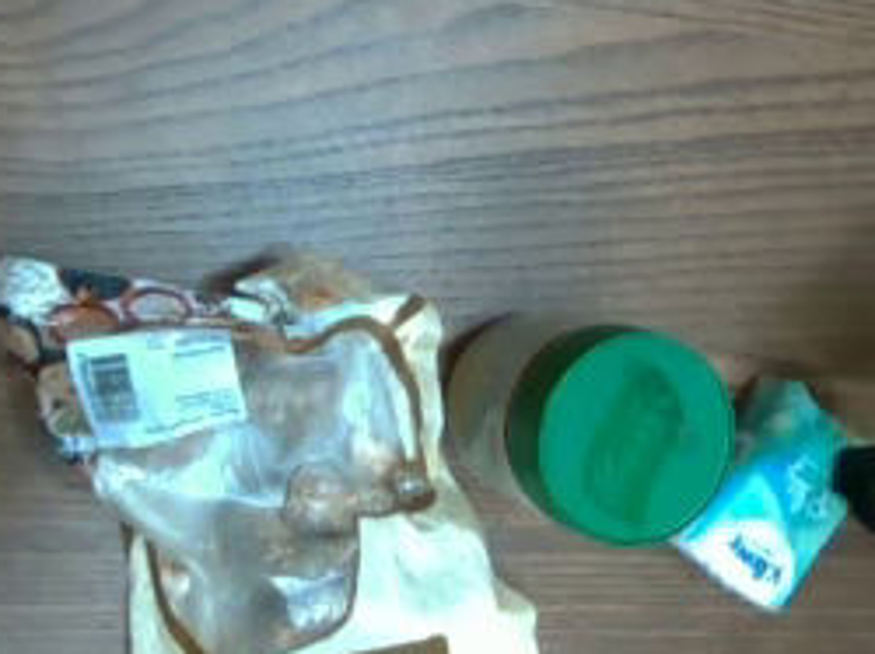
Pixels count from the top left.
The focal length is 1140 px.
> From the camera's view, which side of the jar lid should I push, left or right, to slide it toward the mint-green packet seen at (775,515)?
Left.
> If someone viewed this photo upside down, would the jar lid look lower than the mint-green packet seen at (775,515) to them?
Yes.
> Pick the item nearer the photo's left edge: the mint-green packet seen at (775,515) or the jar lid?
The jar lid.
